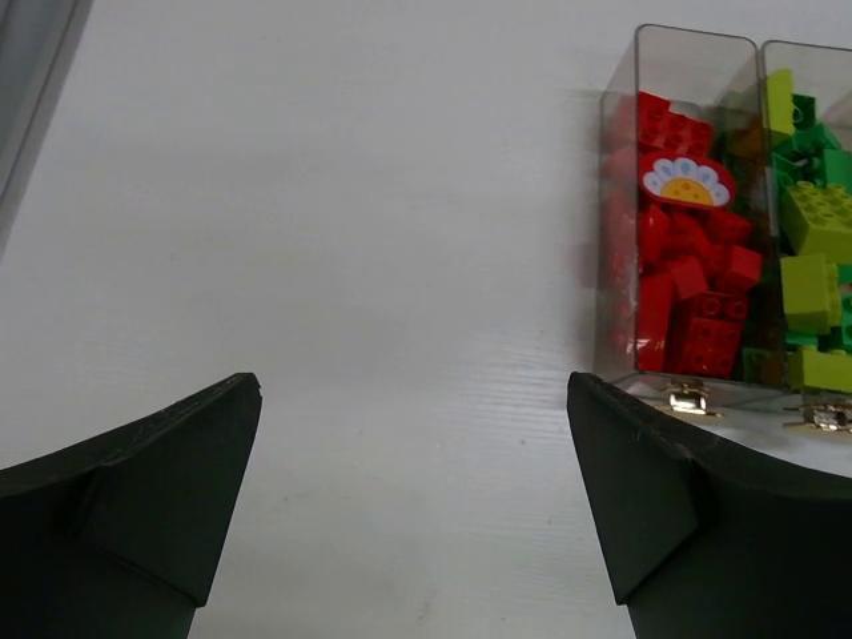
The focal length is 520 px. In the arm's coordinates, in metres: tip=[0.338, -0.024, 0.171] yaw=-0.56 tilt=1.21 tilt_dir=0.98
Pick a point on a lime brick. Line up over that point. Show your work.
Lime brick: pixel (815, 213)
Going straight down, the gripper lands at: (403, 443)
Gap right in the picture ≈ 0.225 m
Gap up in the picture ≈ 0.115 m
Picture right, in the arm's axes = (cos(yaw), sin(yaw)) = (cos(-0.56), sin(-0.56)) = (0.847, -0.531)
Picture up, in the arm's axes = (-sin(yaw), cos(yaw)) = (0.531, 0.847)
Move = gap right × picture right + gap up × picture up = 0.225 × (0.847, -0.531) + 0.115 × (0.531, 0.847) = (0.252, -0.022) m
Goal = tip + move = (0.338, -0.024) + (0.252, -0.022) = (0.590, -0.046) m
Distance to move = √(0.252² + (-0.022)²) = 0.253 m
Lined up already (within 0.02 m)? 0.253 ≥ 0.02, so no
